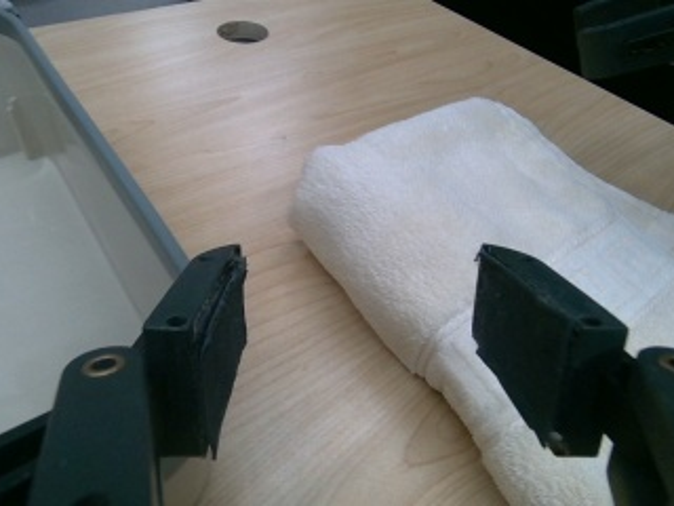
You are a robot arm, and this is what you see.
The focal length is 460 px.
<question>The towel at column 430, row 209 from the basin at column 3, row 243, distance, in cm? Number only.</question>
<answer>22.1</answer>
<question>Is the camera more than 51 cm away from the basin at column 3, row 243? (yes/no)</question>
<answer>no</answer>
<question>Depth-wise, which is further back, the towel at column 430, row 209 or the spot at column 523, row 454?</question>
<answer>towel at column 430, row 209</answer>
<question>Does the gap between the lens and the spot at column 49, row 135 exceed 10 cm? (yes/no)</question>
<answer>yes</answer>
<question>Let me know the depth of the spot at column 167, row 142. (in cm) Number only.</question>
<answer>30.9</answer>
<question>For this image, determine the depth of the spot at column 260, row 475. (in cm) Number only.</question>
<answer>17.7</answer>
<question>Report the depth value at the spot at column 310, row 249. (in cm) Number only.</question>
<answer>23.8</answer>
<question>What's the distance between the spot at column 643, row 462 and the spot at column 306, row 121, in cm? Number only.</question>
<answer>31.7</answer>
